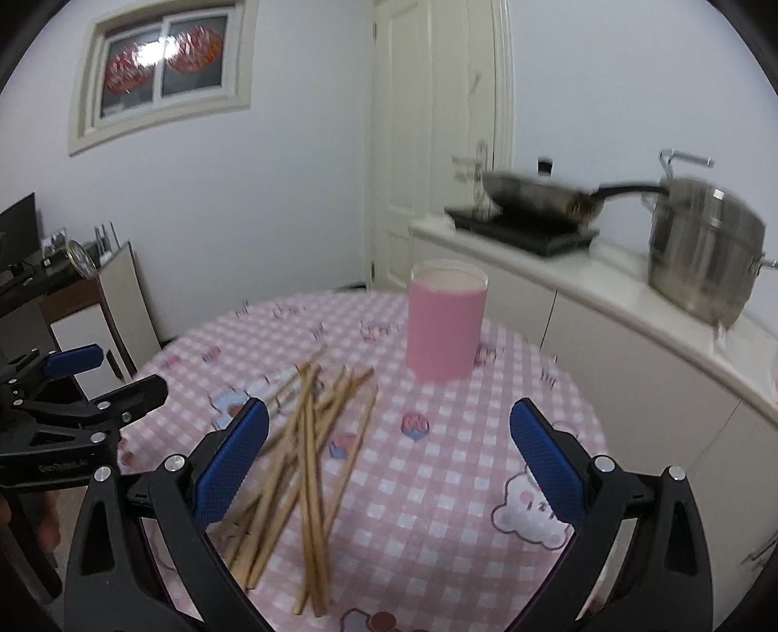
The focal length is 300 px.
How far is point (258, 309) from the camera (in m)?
0.460
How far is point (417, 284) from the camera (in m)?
0.283
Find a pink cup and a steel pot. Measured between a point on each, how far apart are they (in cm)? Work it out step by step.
Pink cup: at (447, 295), depth ≈ 26.8 cm
Steel pot: at (544, 198), depth ≈ 51.6 cm
Difference in the image plane ≈ 34.3 cm
Depth difference = 51.6 − 26.8 = 24.8 cm
Distance = √(difference in the image plane² + depth difference²) = √(34.3² + 24.8²) = 42.3 cm
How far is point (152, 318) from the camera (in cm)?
129.3
